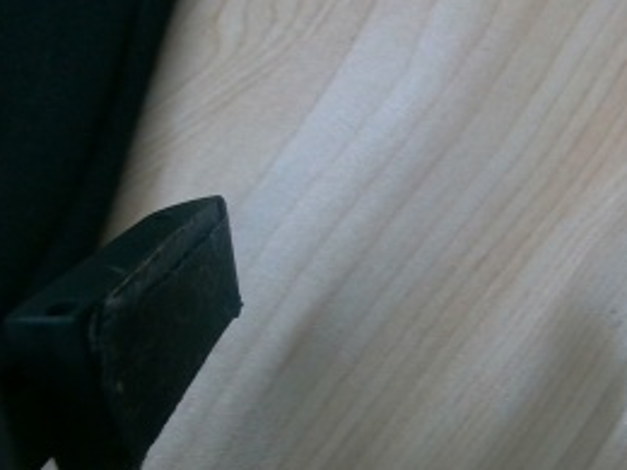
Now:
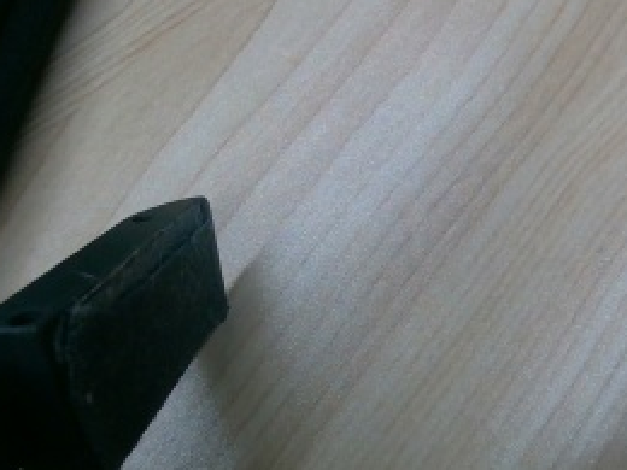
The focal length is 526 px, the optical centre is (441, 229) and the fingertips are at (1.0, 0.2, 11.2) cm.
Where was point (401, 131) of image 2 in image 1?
[445, 203]
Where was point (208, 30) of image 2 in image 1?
[279, 92]
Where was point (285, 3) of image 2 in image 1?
[347, 71]
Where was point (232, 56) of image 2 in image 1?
[301, 119]
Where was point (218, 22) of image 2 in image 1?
[287, 86]
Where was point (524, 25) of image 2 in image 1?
[555, 105]
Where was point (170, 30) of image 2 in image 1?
[245, 90]
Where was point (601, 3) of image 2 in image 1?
[622, 87]
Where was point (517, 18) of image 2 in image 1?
[549, 98]
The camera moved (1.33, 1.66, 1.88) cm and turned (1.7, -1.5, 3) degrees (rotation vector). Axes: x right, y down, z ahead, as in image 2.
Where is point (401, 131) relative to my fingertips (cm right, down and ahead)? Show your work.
Match in image 1: (445, 203)
Lens distortion: small
With the camera's turn undone = (445, 203) rotated by (-1.7, 1.5, -3) degrees = (458, 218)
Shift in y = 218 - 131 = 87 px
Pixels from centre = 218 - 229 = -11 px
Depth = (focal length * move down - pixels from centre * move ahead) / shift = (526 * 1.66 - (-11) * 1.88) / 87 = (873.16 - (-20.68)) / 87 = 893.84 / 87 = 10.3 cm
Right of the camera = (x - centre x) * depth / focal length = (401 - 441) * 10.3 / 526 = -0.8 cm
Down from the camera = (y - centre y) * depth / focal length = (131 - 229) * 10.3 / 526 = -1.9 cm
Offset = (right, down, depth) - fingertips = (-0.8, -1.9, 10.3) - (1.0, 0.2, 11.2) = (-1.8, -2.1, -0.9) cm
Would closing now pinch that exact spot? no
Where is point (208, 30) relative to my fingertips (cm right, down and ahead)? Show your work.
Match in image 1: (279, 92)
Lens distortion: small
With the camera's turn undone = (279, 92) rotated by (-1.7, 1.5, -3) degrees = (289, 118)
Shift in y = 118 - 30 = 88 px
Pixels from centre = 118 - 229 = -111 px
Depth = (focal length * move down - pixels from centre * move ahead) / shift = (526 * 1.66 - (-111) * 1.88) / 88 = (873.16 - (-208.68)) / 88 = 1081.84 / 88 = 12.3 cm
Right of the camera = (x - centre x) * depth / focal length = (208 - 441) * 12.3 / 526 = -5.4 cm
Down from the camera = (y - centre y) * depth / focal length = (30 - 229) * 12.3 / 526 = -4.7 cm
Offset = (right, down, depth) - fingertips = (-5.4, -4.7, 12.3) - (1.0, 0.2, 11.2) = (-6.4, -4.9, 1.1) cm
Would closing now pinch that exact spot? no
